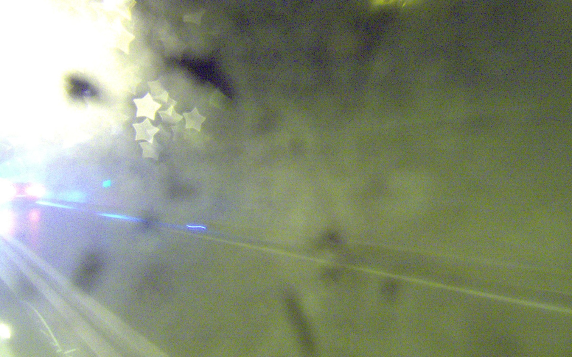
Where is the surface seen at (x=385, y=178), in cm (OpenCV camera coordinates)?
(229, 1, 653)

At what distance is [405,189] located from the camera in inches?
244

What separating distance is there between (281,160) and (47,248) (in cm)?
601

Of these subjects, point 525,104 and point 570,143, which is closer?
point 570,143

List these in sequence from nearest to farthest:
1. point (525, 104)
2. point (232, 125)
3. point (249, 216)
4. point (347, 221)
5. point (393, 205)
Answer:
point (525, 104) < point (393, 205) < point (347, 221) < point (249, 216) < point (232, 125)

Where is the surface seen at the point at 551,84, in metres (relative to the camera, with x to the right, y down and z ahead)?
(4.25, -1.42, 4.68)

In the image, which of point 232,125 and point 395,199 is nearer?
point 395,199

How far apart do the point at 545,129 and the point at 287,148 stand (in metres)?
5.45

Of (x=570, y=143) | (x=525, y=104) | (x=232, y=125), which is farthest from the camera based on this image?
(x=232, y=125)

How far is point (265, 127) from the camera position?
8.84m

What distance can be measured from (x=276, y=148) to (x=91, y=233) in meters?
5.96

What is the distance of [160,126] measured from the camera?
12.7 metres

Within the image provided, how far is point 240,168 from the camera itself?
9695 mm

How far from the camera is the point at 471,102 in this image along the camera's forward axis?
17.7 ft

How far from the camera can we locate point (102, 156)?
18.0 m

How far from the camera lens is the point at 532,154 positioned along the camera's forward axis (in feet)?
15.9

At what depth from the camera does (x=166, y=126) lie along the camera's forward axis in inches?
496

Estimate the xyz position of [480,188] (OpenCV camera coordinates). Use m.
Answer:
(3.58, 0.20, 5.36)

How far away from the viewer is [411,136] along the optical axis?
614 cm

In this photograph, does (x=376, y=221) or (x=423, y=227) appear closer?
(x=423, y=227)

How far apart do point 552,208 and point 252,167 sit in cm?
698

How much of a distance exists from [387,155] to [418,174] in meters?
0.76

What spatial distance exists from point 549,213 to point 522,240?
569 mm
